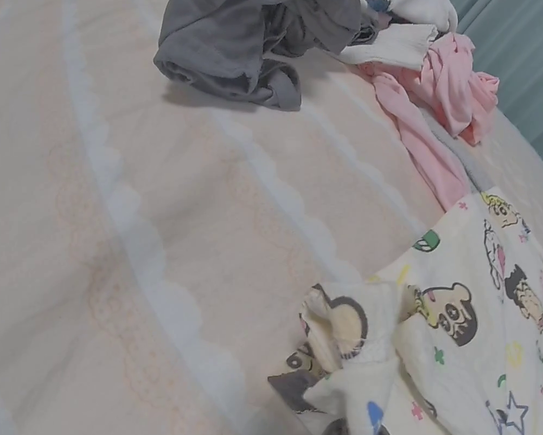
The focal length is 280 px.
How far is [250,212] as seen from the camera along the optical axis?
14.4 cm

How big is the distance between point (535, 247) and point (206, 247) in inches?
11.50

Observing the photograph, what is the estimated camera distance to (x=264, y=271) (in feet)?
0.41

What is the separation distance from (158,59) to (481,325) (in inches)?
9.65

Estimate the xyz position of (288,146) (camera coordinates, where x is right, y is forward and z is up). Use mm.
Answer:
(10, 188, 46)

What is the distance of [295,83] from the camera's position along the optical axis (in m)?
0.22

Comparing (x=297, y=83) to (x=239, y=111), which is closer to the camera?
(x=239, y=111)

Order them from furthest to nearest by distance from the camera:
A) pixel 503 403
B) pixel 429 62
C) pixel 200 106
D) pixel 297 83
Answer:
pixel 429 62 > pixel 297 83 > pixel 200 106 > pixel 503 403

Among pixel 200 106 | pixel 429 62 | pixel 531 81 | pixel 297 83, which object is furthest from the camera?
pixel 531 81

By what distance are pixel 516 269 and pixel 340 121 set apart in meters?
0.20

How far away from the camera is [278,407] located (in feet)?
0.29

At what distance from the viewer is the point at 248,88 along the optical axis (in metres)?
0.19

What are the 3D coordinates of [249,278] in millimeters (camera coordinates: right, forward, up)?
(-10, 121, -26)

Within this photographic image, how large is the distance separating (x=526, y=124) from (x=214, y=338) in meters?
1.47

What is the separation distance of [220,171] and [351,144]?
11.1 centimetres

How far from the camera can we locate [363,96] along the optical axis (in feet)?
0.95

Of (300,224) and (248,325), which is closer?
(248,325)

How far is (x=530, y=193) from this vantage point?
36.8 cm

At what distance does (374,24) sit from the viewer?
320mm

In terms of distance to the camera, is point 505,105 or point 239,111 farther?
point 505,105

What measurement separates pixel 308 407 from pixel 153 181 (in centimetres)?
12.2

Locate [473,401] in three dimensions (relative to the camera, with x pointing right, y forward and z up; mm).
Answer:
(92, 90, -86)

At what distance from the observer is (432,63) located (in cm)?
28.1
